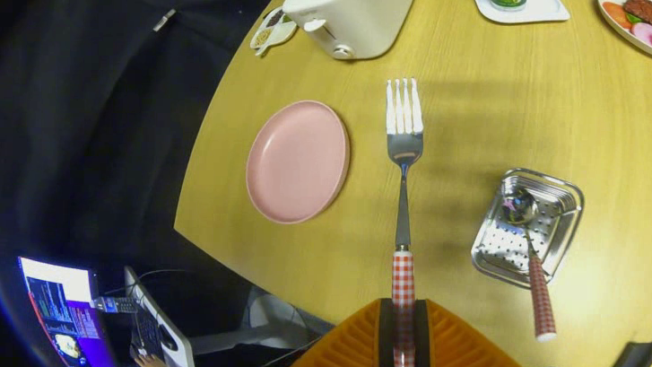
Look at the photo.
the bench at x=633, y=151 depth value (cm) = 19.2
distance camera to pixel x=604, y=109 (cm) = 22.1
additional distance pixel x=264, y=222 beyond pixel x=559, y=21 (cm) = 22.8
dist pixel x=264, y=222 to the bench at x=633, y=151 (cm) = 55.1
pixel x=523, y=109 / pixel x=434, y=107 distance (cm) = 11.8
